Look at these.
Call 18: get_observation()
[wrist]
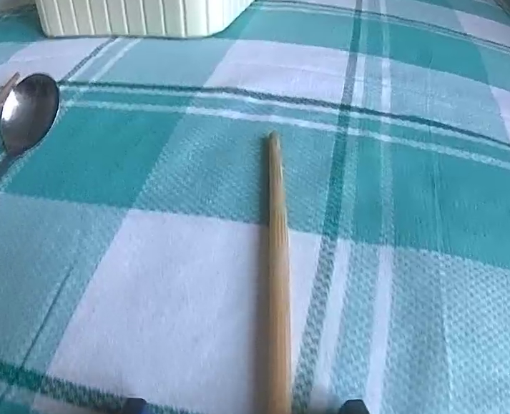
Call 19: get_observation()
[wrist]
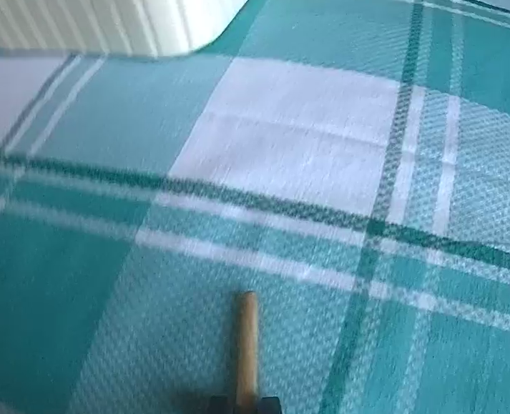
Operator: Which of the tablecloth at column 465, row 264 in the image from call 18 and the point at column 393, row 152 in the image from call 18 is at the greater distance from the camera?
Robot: I think the point at column 393, row 152 in the image from call 18.
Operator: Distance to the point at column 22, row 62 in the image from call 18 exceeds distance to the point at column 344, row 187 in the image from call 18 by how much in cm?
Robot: Roughly 10.0 cm.
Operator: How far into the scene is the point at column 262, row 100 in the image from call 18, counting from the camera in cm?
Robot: Its depth is about 23.5 cm.
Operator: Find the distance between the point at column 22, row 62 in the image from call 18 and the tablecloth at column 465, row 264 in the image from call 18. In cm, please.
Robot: Just about 31.4 cm.
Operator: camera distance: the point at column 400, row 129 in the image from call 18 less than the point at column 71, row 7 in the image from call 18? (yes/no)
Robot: Yes.
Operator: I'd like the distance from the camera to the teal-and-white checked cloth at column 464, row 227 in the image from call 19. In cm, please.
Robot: Roughly 14.5 cm.
